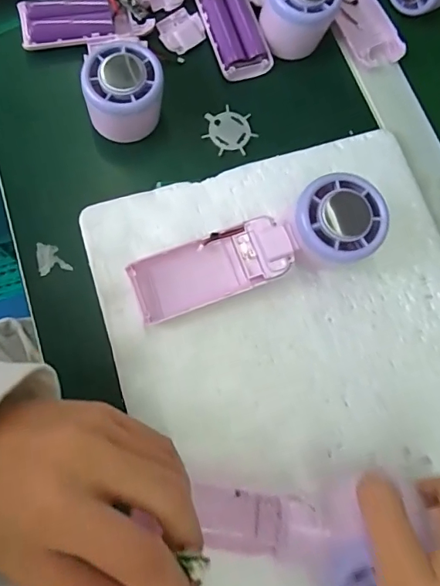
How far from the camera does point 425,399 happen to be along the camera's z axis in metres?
0.343

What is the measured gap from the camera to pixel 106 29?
1.109 feet

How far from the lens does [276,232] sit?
0.311 m

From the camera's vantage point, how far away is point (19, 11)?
12.96 inches

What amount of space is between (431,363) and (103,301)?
0.735 feet

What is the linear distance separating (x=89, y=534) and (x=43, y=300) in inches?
6.67

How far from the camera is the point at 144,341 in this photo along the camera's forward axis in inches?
12.88

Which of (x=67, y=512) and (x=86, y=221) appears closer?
(x=67, y=512)

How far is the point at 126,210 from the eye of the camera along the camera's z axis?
0.334m

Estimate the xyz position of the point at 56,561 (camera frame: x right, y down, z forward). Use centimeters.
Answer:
(-7.0, 11.0, 22.1)

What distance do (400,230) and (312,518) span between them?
19.7cm

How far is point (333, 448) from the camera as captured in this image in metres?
0.333

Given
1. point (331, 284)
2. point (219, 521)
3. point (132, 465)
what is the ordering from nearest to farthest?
point (132, 465) < point (219, 521) < point (331, 284)

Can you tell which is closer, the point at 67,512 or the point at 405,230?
the point at 67,512

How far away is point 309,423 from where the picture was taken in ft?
1.085

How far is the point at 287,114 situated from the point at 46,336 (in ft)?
1.007

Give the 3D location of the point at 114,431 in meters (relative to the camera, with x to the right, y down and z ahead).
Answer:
(-0.053, 0.065, 0.249)

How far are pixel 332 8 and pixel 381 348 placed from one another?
24.7 cm

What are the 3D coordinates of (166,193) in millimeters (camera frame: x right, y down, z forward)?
(-40, -75, 341)

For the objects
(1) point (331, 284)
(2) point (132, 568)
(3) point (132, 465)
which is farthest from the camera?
(1) point (331, 284)

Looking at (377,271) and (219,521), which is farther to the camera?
(377,271)

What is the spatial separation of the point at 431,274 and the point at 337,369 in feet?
0.326

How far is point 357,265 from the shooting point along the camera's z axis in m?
0.350
